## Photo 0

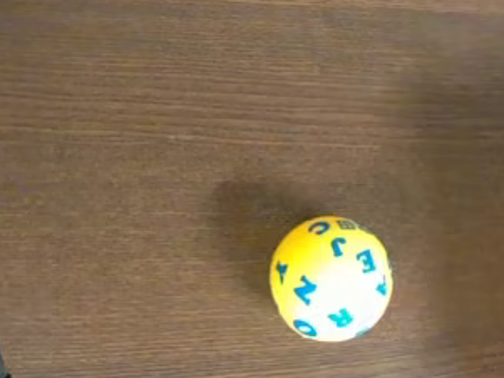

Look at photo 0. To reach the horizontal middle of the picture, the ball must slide left.
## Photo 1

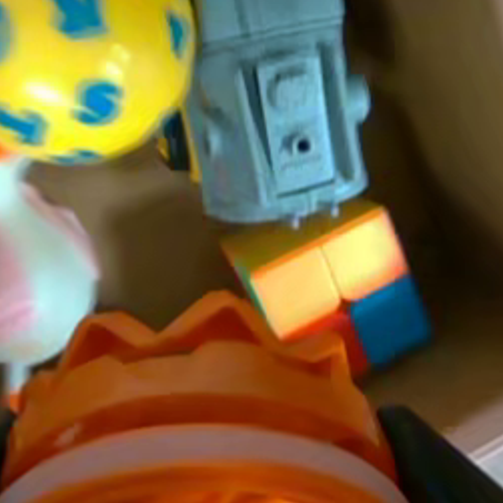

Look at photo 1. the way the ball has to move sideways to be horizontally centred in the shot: right.
